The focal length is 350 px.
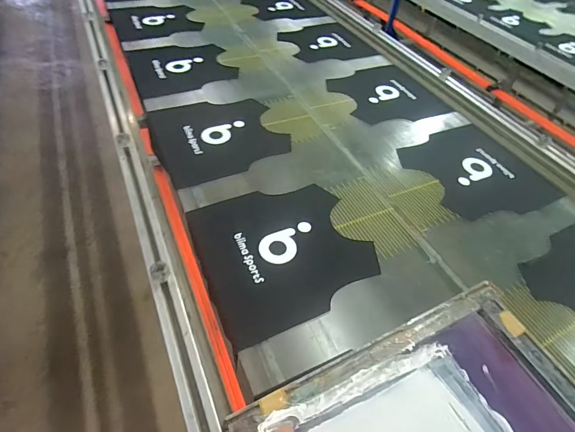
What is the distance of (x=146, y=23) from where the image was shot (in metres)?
1.759

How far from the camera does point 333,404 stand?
614 millimetres

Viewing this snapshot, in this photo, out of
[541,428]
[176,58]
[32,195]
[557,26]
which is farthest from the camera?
[557,26]

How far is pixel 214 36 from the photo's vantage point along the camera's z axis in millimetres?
1680

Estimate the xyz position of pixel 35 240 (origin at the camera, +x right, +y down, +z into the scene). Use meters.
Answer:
(-1.241, 0.119, 1.714)

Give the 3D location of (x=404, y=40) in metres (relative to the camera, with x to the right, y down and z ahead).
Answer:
(0.832, -1.244, 2.471)

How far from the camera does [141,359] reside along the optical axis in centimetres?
139.4

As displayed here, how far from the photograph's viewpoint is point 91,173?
2.000 metres

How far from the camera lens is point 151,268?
0.744 meters

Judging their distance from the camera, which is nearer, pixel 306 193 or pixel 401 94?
pixel 306 193

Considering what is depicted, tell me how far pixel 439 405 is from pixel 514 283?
405mm

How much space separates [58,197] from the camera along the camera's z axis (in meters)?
1.886

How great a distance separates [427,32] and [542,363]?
2442 millimetres

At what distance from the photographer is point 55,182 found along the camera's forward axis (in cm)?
197.8

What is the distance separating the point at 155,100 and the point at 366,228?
0.893 m

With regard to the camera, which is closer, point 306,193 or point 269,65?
point 306,193

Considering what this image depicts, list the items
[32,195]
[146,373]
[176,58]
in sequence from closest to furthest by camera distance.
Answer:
[146,373], [176,58], [32,195]

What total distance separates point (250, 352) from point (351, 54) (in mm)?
1419

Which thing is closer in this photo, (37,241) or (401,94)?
(401,94)

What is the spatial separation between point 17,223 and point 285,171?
5.008ft

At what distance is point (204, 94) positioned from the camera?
1333 millimetres

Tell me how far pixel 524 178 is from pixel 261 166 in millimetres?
800

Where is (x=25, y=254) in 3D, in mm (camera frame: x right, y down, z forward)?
(-1245, 183, 1659)
